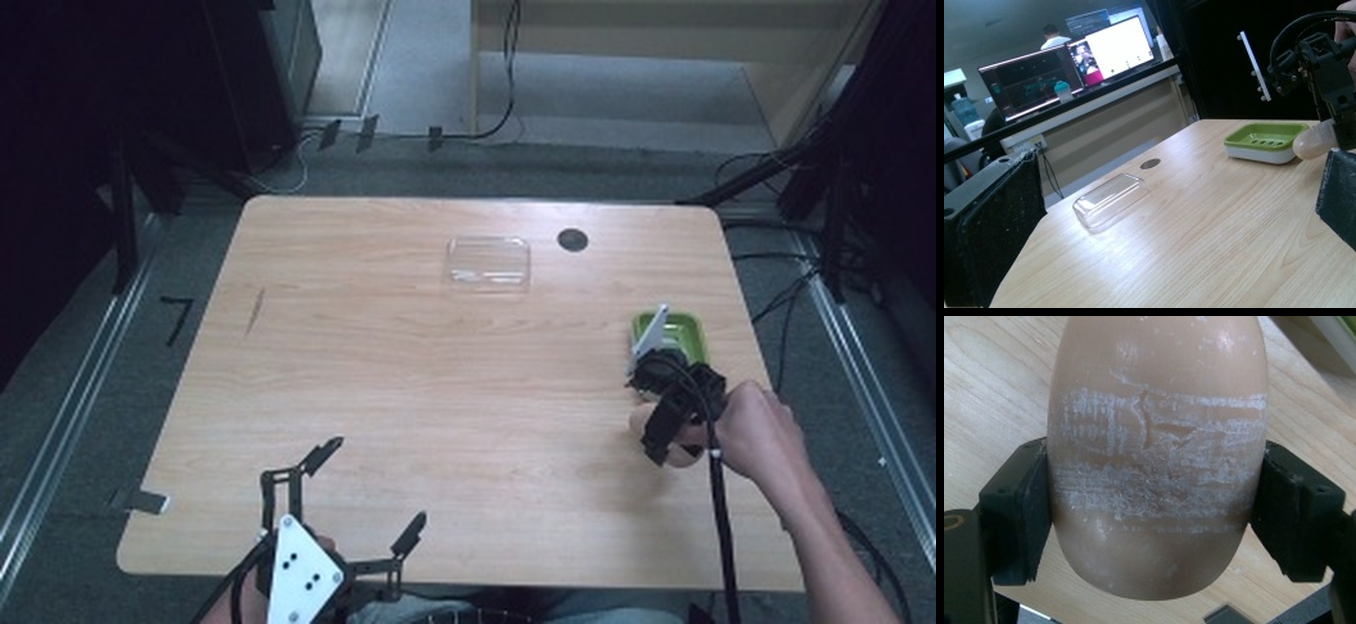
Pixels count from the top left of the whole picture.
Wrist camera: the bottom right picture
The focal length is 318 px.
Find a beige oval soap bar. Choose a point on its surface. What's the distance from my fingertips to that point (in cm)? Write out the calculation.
Where the fingertips would meet: at (1154, 467), depth ≈ 11.2 cm
Beige oval soap bar: at (1157, 434), depth ≈ 6.8 cm
Ahead = object depth − fingertip depth = 6.8 − 11.2 = -4.4 cm
Right of the fingertips ≈ -0.3 cm
Down from the fingertips ≈ -1.0 cm
Distance = √(ahead² + right² + down²) = √((-4.4)² + (-0.3)² + (-1.0)²) = 4.5 cm
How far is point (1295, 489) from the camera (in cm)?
7.2
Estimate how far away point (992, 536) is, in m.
0.068
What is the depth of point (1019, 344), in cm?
13.0
